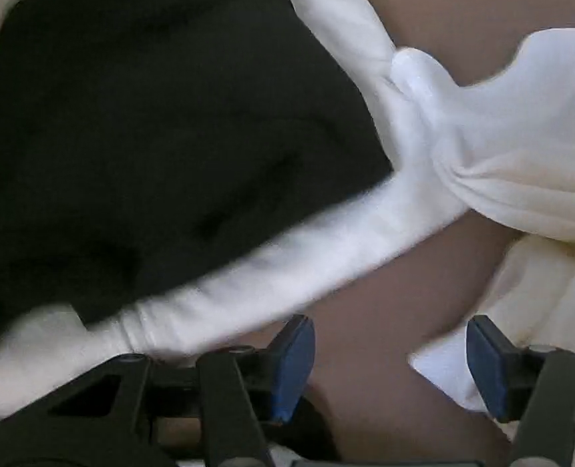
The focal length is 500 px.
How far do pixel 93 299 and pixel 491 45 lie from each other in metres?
0.41

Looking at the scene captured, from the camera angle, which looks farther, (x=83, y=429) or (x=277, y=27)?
(x=277, y=27)

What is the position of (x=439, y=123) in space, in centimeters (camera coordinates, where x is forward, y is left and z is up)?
(33.1, -10.4, 7.8)

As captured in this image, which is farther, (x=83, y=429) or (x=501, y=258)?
(x=501, y=258)

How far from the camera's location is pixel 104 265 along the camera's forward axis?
0.872ft

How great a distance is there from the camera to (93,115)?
293 millimetres

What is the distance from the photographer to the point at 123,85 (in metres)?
0.30

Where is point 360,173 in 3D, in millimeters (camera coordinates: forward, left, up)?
(291, -42, 35)

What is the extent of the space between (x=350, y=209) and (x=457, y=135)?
102 mm

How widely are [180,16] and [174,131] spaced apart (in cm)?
10.1

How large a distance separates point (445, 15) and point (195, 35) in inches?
11.22

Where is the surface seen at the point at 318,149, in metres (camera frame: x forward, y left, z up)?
(0.287, -0.018, 0.048)

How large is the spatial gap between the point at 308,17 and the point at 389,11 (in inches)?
5.47

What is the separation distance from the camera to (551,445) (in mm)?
60

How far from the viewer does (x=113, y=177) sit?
27.7cm

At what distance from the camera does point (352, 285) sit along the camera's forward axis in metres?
0.31

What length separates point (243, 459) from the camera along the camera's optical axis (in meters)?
0.07

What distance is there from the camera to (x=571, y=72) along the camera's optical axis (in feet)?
1.16

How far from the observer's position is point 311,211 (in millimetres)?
282

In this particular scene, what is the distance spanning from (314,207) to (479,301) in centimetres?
11.9
